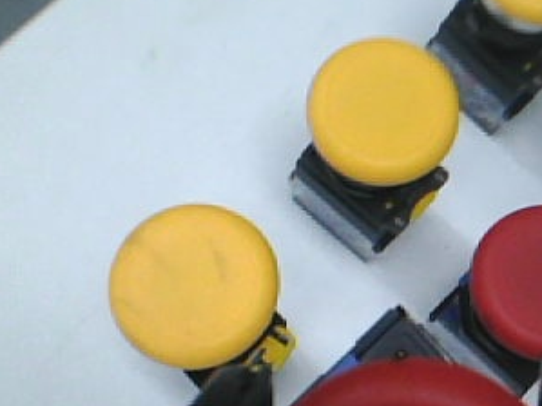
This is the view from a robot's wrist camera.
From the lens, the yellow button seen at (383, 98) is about 21.9 centimetres away.
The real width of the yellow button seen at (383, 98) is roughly 3.7 centimetres.
